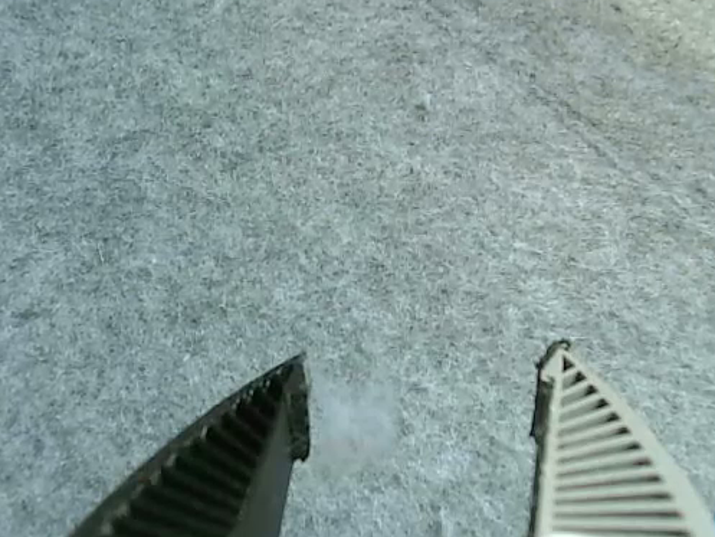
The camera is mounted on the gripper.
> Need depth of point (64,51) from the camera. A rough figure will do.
I'd estimate 0.24m.
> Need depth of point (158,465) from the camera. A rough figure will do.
I'd estimate 0.09m.
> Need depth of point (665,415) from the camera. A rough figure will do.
I'd estimate 0.19m.
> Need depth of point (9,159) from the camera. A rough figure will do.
I'd estimate 0.22m.
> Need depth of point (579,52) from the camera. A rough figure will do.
I'd estimate 0.24m.
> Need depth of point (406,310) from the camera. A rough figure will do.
I'd estimate 0.20m.
